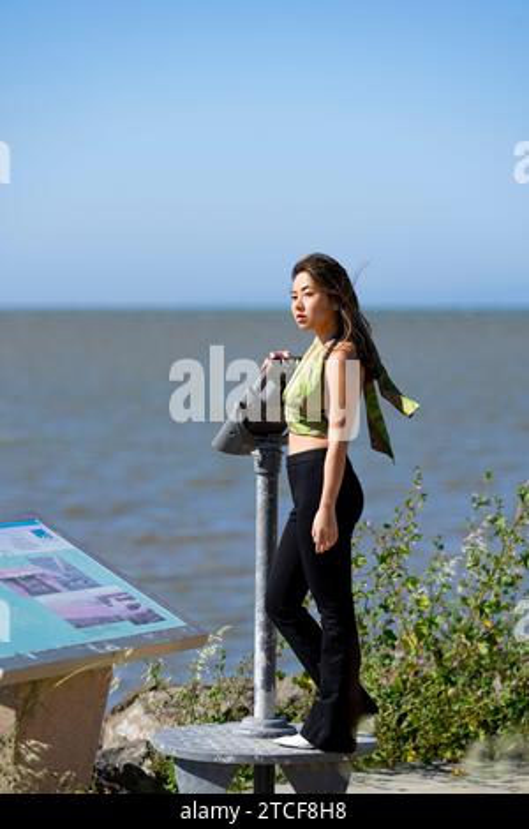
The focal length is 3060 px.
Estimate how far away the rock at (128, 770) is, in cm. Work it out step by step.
Edge pixels: (94, 786), (162, 786)
Actual size ≈ 25.7 cm
Size in the image = 162 − 94 = 68 px
Depth = focal length × actual size / size in the image = 3060 × 25.7 / 68 = 1156.5 cm
